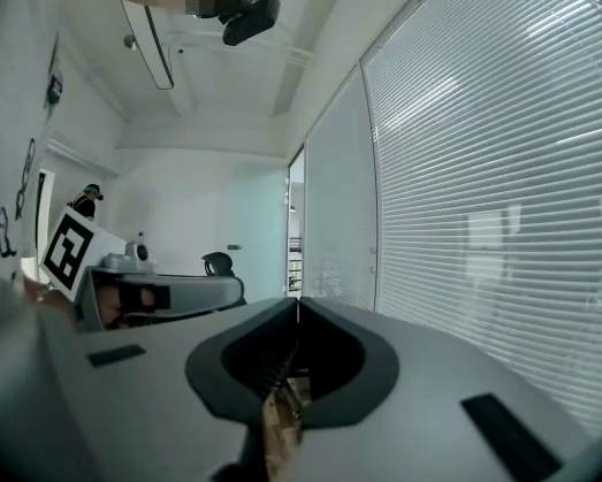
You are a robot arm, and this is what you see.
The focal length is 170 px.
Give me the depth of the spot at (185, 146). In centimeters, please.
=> 228.2 centimeters
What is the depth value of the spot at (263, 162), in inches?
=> 104.3 inches
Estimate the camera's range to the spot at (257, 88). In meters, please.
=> 2.028 meters
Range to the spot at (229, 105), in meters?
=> 2.363 meters
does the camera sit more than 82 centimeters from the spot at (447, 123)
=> No
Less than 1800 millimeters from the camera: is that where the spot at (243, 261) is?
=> No
